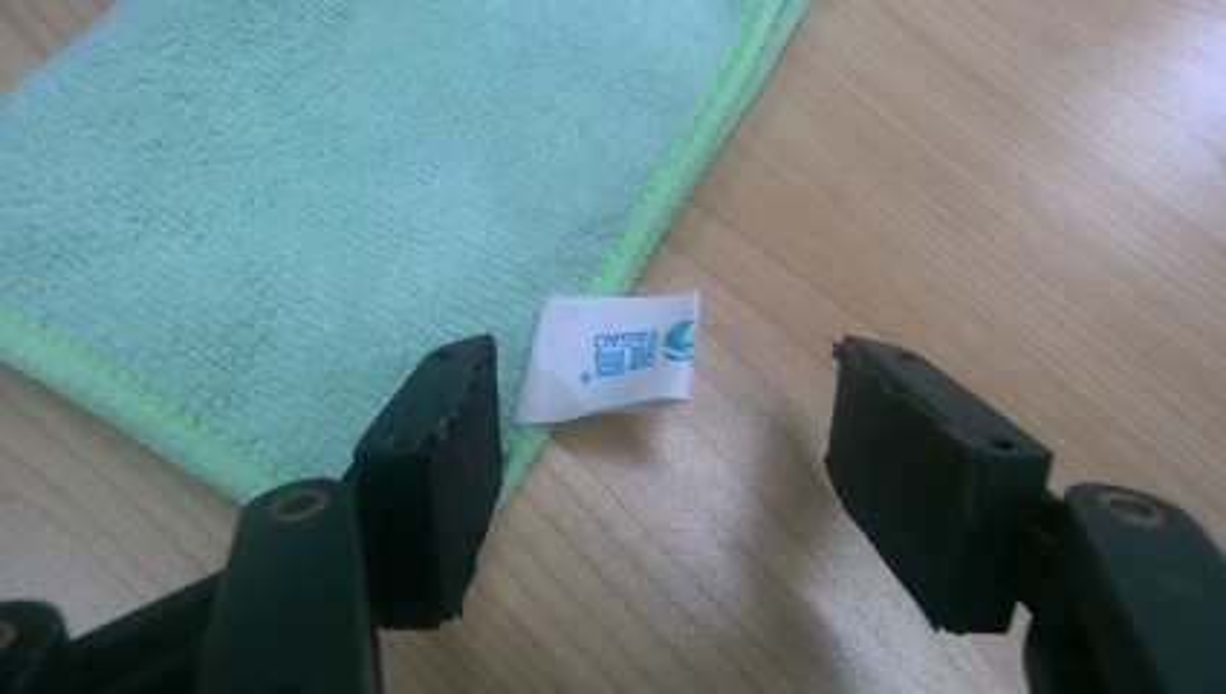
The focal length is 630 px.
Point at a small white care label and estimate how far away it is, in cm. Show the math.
Pixel: (614, 345)
Edge pixels: (531, 362), (695, 355)
Size in the image = √((695 − 531)² + (362 − 355)²) = 164 px
Physical size ≈ 2.9 cm
Distance from the camera = focal length × physical size / size in the image = 630 × 2.9 / 164 = 11.1 cm
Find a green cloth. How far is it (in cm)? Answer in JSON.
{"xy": [316, 180], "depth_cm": 12.9}
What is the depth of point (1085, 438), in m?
0.120
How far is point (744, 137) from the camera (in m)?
0.143
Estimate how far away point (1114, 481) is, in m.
0.117
